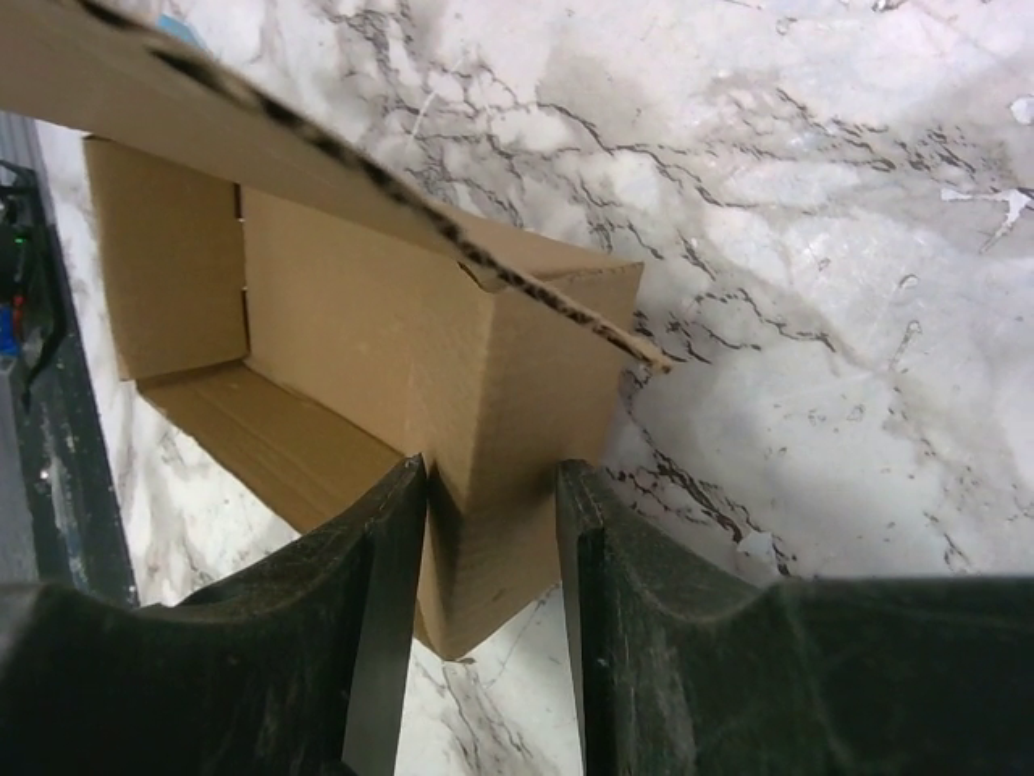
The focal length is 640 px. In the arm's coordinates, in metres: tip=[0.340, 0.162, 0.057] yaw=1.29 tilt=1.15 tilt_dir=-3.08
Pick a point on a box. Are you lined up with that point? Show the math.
Box: at (299, 319)
Where the gripper would land if it went straight down: (490, 469)
Error right in the image ≈ -0.112 m
Error up in the image ≈ 0.060 m
Image right, in the arm's axes = (cos(yaw), sin(yaw)) = (cos(1.29), sin(1.29)) = (0.277, 0.961)
Image up, in the arm's axes = (-sin(yaw), cos(yaw)) = (-0.961, 0.277)
Move = error right × image right + error up × image up = -0.112 × (0.277, 0.961) + 0.060 × (-0.961, 0.277) = (-0.089, -0.091) m
New position = tip + move = (0.340, 0.162) + (-0.089, -0.091) = (0.251, 0.071) m
Distance to move = √((-0.089)² + (-0.091)²) = 0.127 m
Lined up (within 0.02 m)? 0.127 ≥ 0.02, so no
